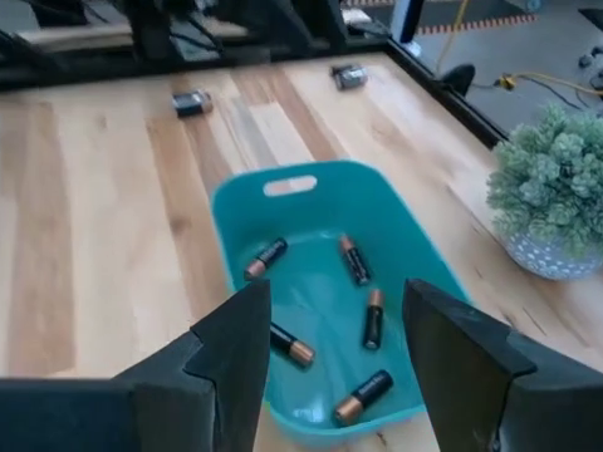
Operator: Which of the Duracell battery at column 363, row 396 or the silver-and-black AA battery at column 271, row 252 leaves more empty space between itself and the bottom of the image? Format: JSON
Robot: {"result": "the silver-and-black AA battery"}
Operator: Which of the Duracell battery at column 363, row 396 or the silver-and-black AA battery at column 271, row 252 could be slid right, as the camera sees it, without getting any closer to the other? Format: JSON
Robot: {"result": "the Duracell battery"}
Operator: A graduated filter darkens the photo progressively toward its top edge. Which of the Duracell battery at column 363, row 396 or the silver-and-black AA battery at column 271, row 252 gets darkened more? Format: JSON
Robot: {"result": "the silver-and-black AA battery"}
Operator: If something is placed just left of the silver-and-black AA battery at column 271, row 252 in the picture, is it on the side of the silver-and-black AA battery at column 271, row 252 that faces the Duracell battery at column 363, row 396? Format: JSON
Robot: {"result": "no"}
